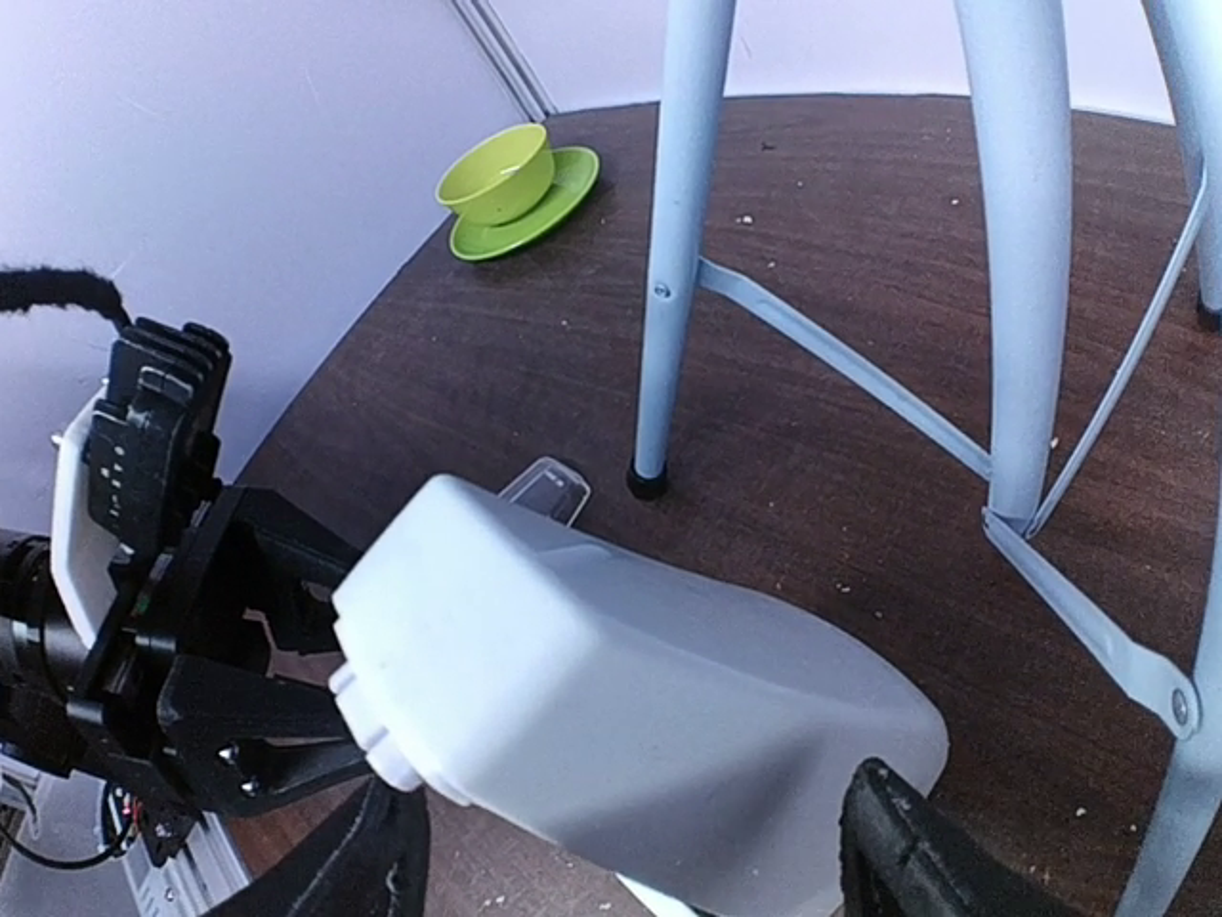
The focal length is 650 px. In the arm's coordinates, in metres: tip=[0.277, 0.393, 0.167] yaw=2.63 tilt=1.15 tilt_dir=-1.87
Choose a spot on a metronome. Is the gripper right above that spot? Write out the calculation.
Metronome: pixel (613, 688)
Going straight down, the gripper lands at: (631, 801)
Error right in the image ≈ 0.015 m, ignoring height (the point only appears left of the landing spot because of the viewpoint)
Error up in the image ≈ 0.007 m
Image right, in the arm's axes = (cos(yaw), sin(yaw)) = (cos(2.63), sin(2.63)) = (-0.872, 0.490)
Image up, in the arm's axes = (-sin(yaw), cos(yaw)) = (-0.490, -0.872)
Move = error right · image right + error up · image up = 0.015 · (-0.872, 0.490) + 0.007 · (-0.490, -0.872) = (-0.017, 0.001) m
New position = tip + move = (0.277, 0.393) + (-0.017, 0.001) = (0.260, 0.394) m
Length of the move = √((-0.017)² + 0.001²) = 0.017 m
Lined up (within 0.02 m)? 0.017 < 0.02, so yes
